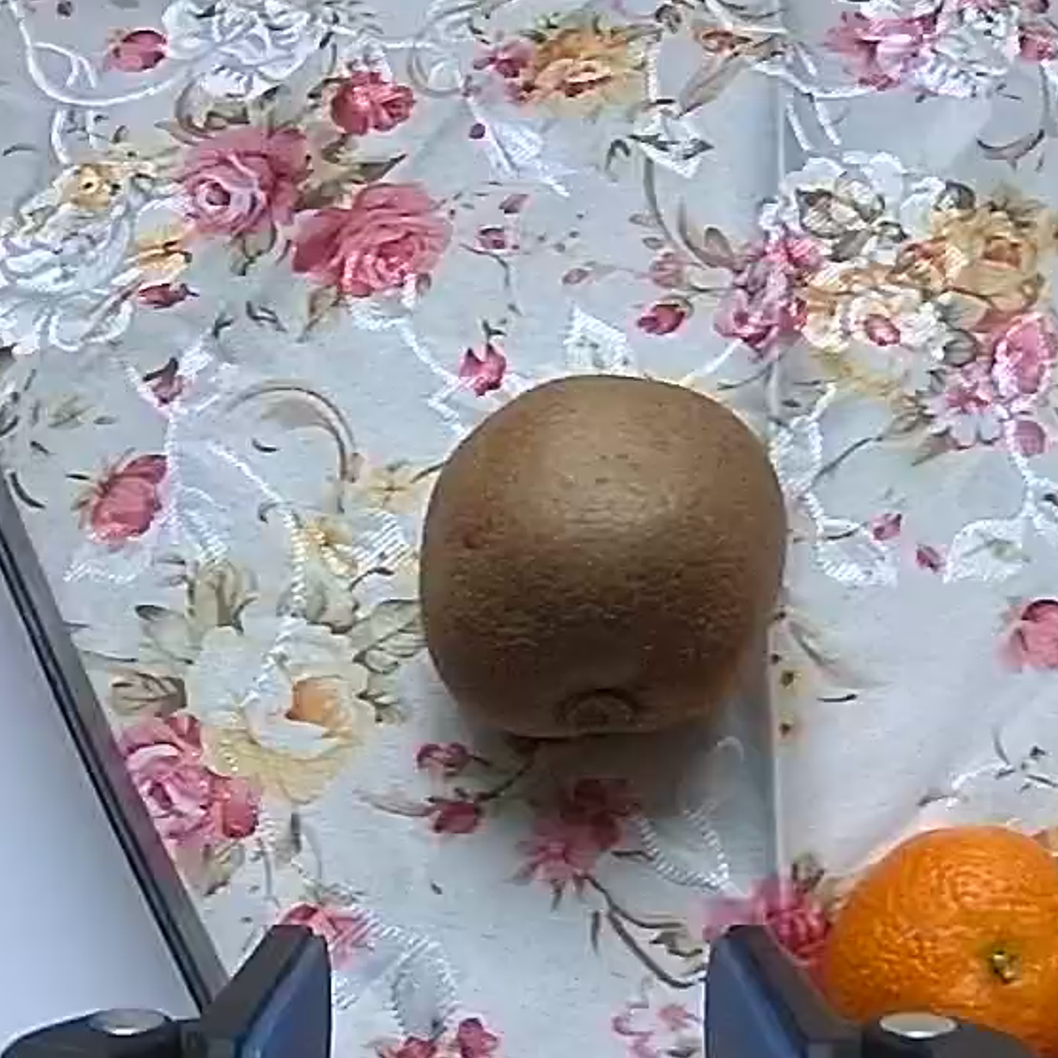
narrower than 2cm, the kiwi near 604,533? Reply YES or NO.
NO.

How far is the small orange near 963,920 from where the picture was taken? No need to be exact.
18cm.

